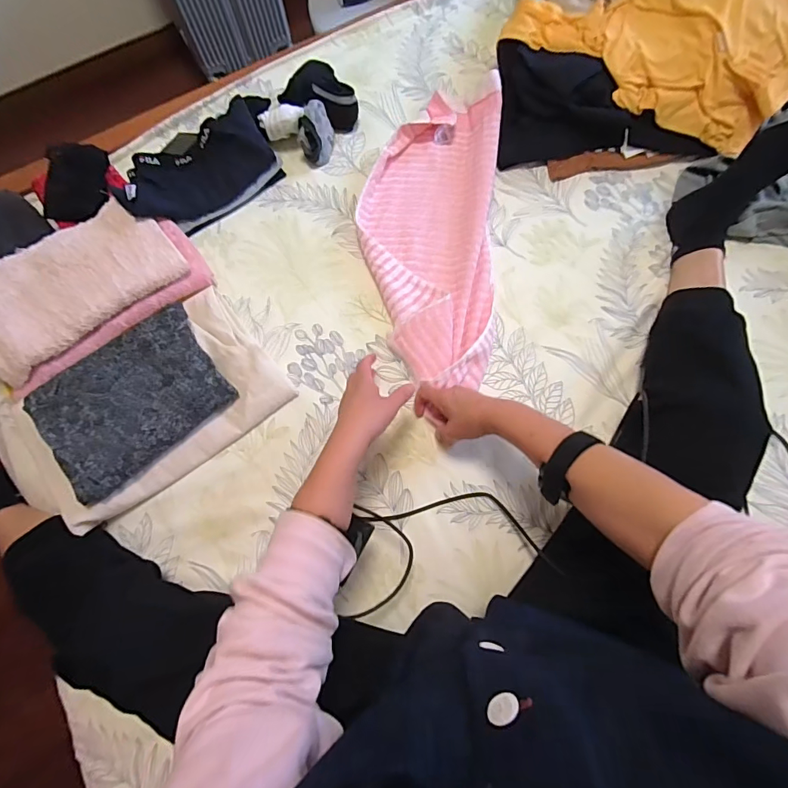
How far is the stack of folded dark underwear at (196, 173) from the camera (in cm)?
73.2
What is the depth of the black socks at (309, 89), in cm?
78.4
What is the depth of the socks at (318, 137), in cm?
75.2
